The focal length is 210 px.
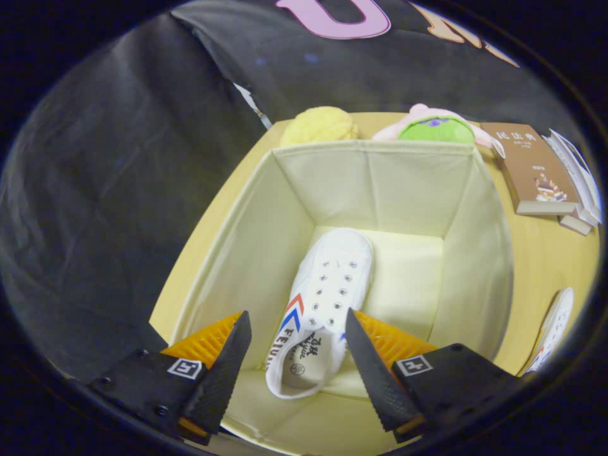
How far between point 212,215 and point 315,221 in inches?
12.29

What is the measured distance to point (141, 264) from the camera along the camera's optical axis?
471 millimetres

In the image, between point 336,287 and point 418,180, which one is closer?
point 418,180

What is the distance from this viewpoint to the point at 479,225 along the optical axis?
0.13 meters

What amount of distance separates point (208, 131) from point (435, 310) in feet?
2.60

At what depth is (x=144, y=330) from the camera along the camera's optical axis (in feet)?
1.50

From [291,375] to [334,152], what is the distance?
0.26 metres

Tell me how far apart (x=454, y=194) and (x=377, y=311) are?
0.18 metres

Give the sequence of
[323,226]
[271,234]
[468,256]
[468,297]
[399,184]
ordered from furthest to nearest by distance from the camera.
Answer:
1. [323,226]
2. [271,234]
3. [399,184]
4. [468,256]
5. [468,297]

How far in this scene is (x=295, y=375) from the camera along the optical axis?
167mm

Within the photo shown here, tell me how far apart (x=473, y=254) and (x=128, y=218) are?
70.3 cm

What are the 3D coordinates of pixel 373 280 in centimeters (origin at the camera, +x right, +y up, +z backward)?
(9.3, -7.9, -25.8)

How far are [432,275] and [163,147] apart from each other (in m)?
0.72

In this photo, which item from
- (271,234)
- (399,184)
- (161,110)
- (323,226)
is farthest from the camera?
(161,110)

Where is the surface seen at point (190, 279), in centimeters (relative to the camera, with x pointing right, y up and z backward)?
(-25.6, -13.1, -40.5)

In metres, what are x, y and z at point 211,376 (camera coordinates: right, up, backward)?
(-0.040, -0.072, -0.060)

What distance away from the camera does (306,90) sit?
1.890 ft

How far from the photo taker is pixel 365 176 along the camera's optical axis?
19.5 cm

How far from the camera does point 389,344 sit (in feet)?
0.29

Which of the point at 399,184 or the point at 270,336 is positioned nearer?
the point at 399,184

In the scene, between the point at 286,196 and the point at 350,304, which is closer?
the point at 350,304

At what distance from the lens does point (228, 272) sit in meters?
0.17

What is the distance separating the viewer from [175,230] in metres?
0.57
